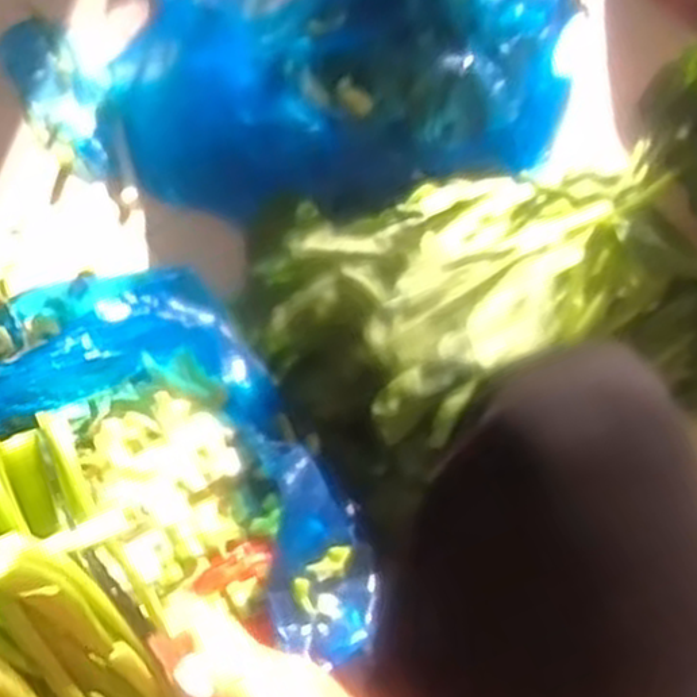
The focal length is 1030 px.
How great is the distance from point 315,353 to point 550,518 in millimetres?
390

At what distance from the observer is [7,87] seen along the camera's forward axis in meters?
1.000

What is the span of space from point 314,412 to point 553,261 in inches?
9.01

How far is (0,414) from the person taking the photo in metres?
0.826

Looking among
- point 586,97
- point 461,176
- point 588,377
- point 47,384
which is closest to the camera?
point 588,377

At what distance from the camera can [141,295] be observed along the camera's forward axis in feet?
2.962

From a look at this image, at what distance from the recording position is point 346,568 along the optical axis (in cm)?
78.7

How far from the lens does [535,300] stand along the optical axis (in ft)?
2.690

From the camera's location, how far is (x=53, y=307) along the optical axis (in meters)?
0.921

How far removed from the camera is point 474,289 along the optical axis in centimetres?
84.9

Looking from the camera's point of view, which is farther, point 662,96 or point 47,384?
point 662,96

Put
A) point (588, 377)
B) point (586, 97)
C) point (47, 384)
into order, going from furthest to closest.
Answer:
1. point (586, 97)
2. point (47, 384)
3. point (588, 377)

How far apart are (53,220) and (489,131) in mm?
409

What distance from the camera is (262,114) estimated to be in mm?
940

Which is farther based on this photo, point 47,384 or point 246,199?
point 246,199

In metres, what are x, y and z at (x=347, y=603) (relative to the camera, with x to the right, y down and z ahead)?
(-0.001, 0.195, 0.778)

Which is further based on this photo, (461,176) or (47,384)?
(461,176)

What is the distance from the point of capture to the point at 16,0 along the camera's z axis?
103.1 cm

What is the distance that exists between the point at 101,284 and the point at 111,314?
58mm

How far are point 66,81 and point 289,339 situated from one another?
372mm

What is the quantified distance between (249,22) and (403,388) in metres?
0.383

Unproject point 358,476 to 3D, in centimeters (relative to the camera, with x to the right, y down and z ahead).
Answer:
(0.8, 10.6, 84.9)

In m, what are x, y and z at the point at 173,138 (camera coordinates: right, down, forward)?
(-0.164, -0.196, 0.960)
